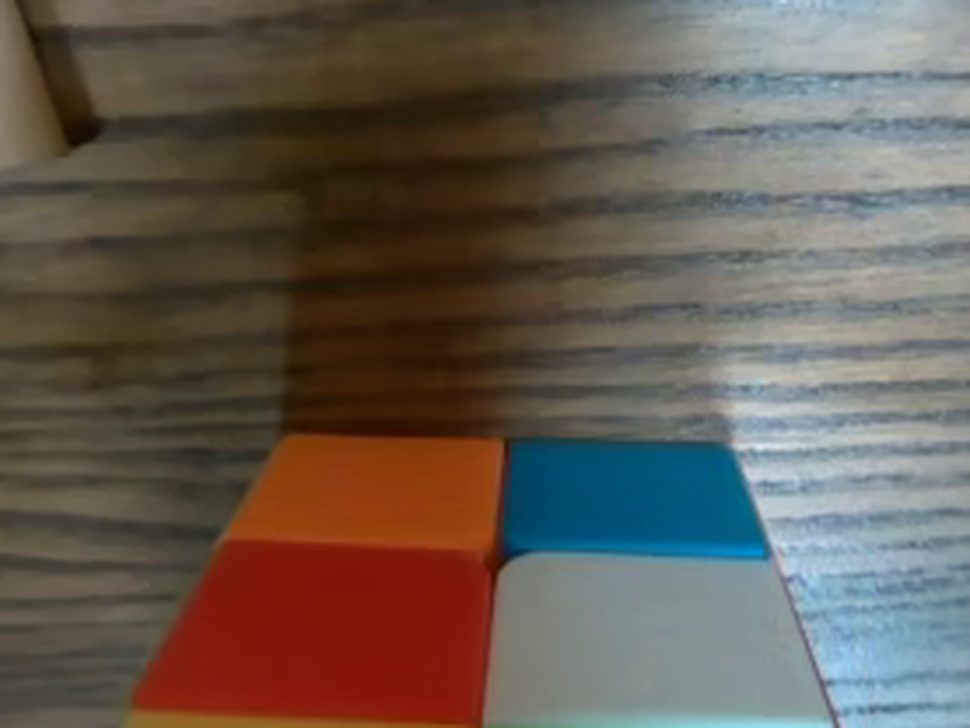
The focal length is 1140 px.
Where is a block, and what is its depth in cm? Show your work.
Pixel: (604, 495)
Edges: (505, 497), (751, 501)
Size in the image = sqrt((751 - 505)**2 + (501 - 497)**2) = 246 px
Physical size ~ 2.4 cm
Distance = focal length * physical size / size in the image = 1140 * 2.4 / 246 = 11.1 cm
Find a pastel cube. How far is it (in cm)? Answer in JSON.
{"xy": [660, 722], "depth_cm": 7.7}
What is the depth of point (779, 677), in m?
0.082
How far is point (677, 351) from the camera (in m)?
0.120
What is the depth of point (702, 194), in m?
0.116
